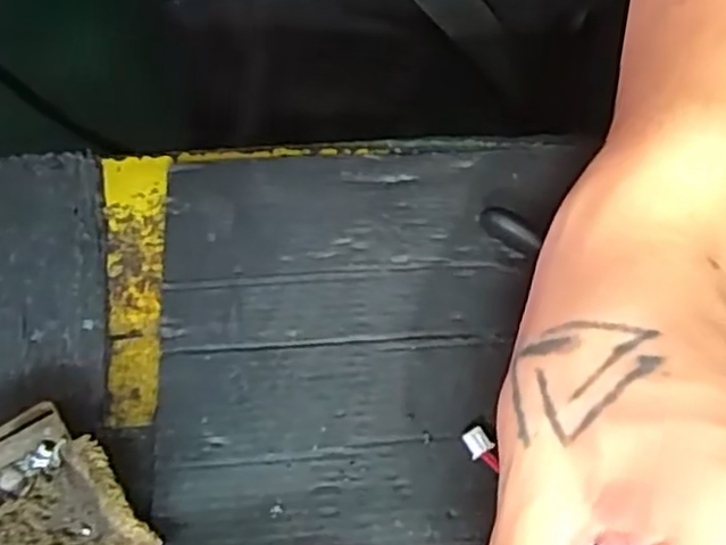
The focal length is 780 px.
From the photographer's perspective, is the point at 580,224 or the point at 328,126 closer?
the point at 580,224

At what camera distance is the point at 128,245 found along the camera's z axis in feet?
0.85

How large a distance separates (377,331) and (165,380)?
68 millimetres

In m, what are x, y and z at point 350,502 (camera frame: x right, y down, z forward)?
(-0.003, 0.070, 0.236)

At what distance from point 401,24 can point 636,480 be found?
267 millimetres

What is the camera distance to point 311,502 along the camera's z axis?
23.6 cm

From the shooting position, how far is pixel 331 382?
24.5cm

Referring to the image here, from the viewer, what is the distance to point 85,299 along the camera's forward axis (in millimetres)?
252

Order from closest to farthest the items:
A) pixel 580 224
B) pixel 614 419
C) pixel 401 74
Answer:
pixel 614 419 → pixel 580 224 → pixel 401 74

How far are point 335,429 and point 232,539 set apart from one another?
0.143 ft

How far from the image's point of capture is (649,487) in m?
0.16

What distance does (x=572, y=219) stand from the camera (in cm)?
21.1

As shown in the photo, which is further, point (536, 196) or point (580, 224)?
point (536, 196)

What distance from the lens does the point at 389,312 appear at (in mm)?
251

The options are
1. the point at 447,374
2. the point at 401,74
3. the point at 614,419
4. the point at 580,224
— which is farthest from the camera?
the point at 401,74

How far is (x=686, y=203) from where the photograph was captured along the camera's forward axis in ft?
0.65

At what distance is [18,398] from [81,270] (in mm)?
43

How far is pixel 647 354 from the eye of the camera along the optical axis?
6.82 inches

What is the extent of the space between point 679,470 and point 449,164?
5.51 inches

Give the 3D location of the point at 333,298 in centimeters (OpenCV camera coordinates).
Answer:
(-0.9, 0.8, 25.1)

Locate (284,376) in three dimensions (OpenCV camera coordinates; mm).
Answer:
(-24, 32, 245)

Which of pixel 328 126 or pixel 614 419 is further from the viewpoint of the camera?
pixel 328 126

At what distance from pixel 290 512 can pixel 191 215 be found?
0.326 ft
